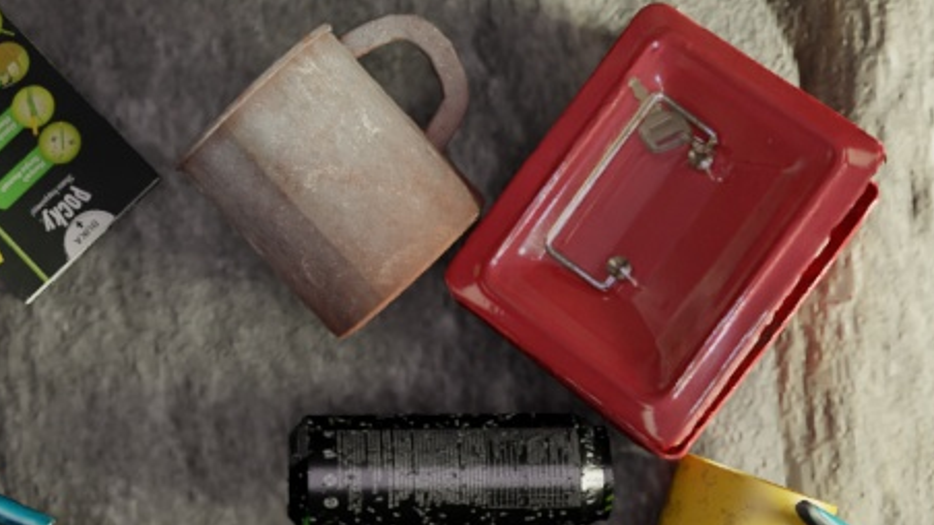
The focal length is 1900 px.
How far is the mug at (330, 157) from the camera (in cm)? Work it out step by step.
Endpoints: (254, 252), (460, 60)
Physical span ≈ 12.0 cm
Span in pixels = sqrt((460 - 254)^2 + (252 - 60)^2) = 282 px
Distance from the camera = focal length * physical span / span in pixels = 1900 * 12.0 / 282 = 80.9 cm
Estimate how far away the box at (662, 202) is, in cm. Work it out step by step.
Endpoints: (782, 78), (555, 378)
Physical span ≈ 16.1 cm
Span in pixels = sqrt((782 - 555)^2 + (378 - 78)^2) = 376 px
Distance from the camera = focal length * physical span / span in pixels = 1900 * 16.1 / 376 = 81.4 cm
